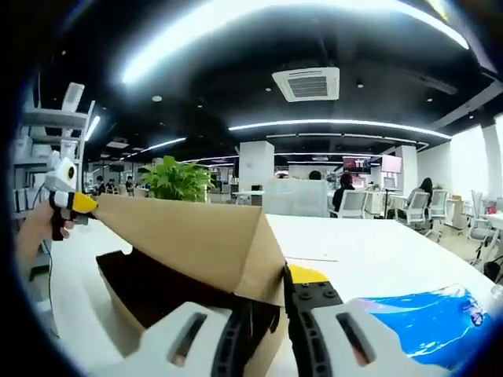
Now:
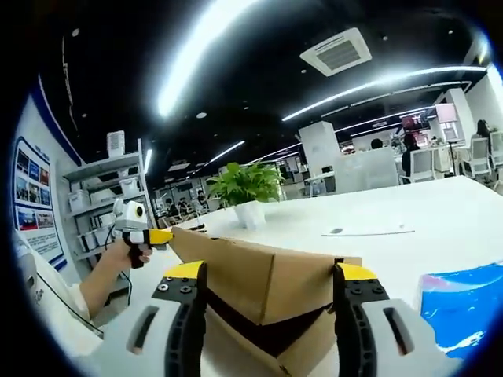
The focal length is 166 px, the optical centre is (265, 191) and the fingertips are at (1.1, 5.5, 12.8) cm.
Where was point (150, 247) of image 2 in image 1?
[72, 216]
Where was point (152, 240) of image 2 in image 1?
[75, 206]
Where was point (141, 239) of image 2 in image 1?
[65, 202]
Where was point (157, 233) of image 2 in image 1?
[81, 199]
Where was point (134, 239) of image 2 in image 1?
[58, 201]
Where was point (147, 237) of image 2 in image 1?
[71, 201]
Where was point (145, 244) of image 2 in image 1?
[68, 210]
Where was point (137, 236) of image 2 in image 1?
[61, 198]
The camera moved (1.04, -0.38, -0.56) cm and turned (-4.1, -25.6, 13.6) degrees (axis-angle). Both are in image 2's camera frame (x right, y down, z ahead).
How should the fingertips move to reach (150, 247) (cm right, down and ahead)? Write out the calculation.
Match in image 1: (72, 216)
Lens distortion: too large to triangulate
Depth ~ 25.0 cm
Right of the camera ~ -22.2 cm
Down from the camera ~ 10.7 cm
Offset = (right, down, depth) - fingertips = (-22.2, 10.7, 25.0) - (1.1, 5.5, 12.8) = (-23.3, 5.2, 12.2) cm
Is that point where the fingertips would close? no
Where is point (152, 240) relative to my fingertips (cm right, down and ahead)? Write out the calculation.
Match in image 1: (75, 206)
Lens distortion: too large to triangulate
Depth ~ 22.8 cm
Right of the camera ~ -19.4 cm
Down from the camera ~ 8.5 cm
Offset = (right, down, depth) - fingertips = (-19.4, 8.5, 22.8) - (1.1, 5.5, 12.8) = (-20.5, 3.0, 10.0) cm
Is that point where the fingertips would close? no
